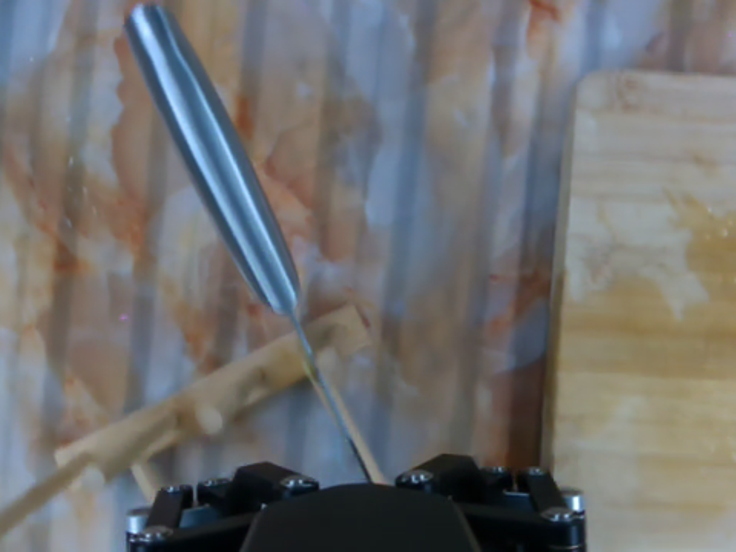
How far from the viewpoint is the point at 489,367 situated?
338 millimetres

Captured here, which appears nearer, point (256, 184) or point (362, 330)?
point (256, 184)

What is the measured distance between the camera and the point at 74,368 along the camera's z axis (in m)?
0.339

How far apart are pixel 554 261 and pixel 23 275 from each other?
25.7 centimetres

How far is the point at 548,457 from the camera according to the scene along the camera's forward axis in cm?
32.6

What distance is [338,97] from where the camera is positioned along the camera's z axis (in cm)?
33.4

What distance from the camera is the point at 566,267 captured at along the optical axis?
1.045 ft

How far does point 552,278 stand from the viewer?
0.334m

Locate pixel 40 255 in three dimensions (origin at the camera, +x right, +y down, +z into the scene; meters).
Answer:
(-0.159, -0.010, 0.337)

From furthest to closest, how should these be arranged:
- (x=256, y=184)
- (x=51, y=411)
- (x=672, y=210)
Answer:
(x=51, y=411), (x=672, y=210), (x=256, y=184)

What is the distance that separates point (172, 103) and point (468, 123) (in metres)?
0.149

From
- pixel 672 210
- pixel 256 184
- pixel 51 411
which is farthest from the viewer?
pixel 51 411

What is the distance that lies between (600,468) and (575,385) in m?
0.040

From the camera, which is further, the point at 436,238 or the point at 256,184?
the point at 436,238

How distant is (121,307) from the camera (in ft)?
1.107

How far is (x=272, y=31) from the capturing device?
0.333 m

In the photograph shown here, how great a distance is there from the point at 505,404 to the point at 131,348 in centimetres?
18.5

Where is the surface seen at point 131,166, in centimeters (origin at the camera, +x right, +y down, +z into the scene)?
(-11.4, -5.3, 33.5)

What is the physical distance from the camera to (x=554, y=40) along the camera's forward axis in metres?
0.333

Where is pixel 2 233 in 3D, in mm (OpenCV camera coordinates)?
(-177, -20, 337)

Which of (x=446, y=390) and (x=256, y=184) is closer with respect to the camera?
(x=256, y=184)

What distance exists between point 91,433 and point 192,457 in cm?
5.1

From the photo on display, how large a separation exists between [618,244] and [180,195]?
0.208 metres
